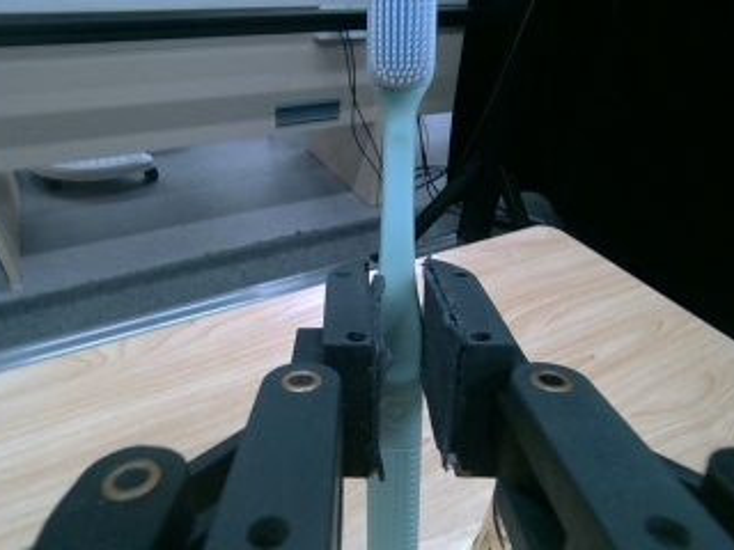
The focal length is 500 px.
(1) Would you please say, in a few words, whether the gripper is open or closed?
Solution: Closed around an object.
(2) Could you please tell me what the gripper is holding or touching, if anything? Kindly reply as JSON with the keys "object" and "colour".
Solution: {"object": "toothbrush", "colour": "light green"}
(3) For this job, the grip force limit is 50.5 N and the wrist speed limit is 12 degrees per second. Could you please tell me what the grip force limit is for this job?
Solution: The grip force limit for this job is 50.5 N.
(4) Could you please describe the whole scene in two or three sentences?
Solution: A black gripper holds a light green toothbrush upright, with its bristles at the top, above a table with a light wood-grain surface. Behind the table are a grey floor, a beige desk-like panel with dark cables hanging near it, and a large black area on the right.
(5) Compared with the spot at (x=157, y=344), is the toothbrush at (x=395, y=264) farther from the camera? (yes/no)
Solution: No.
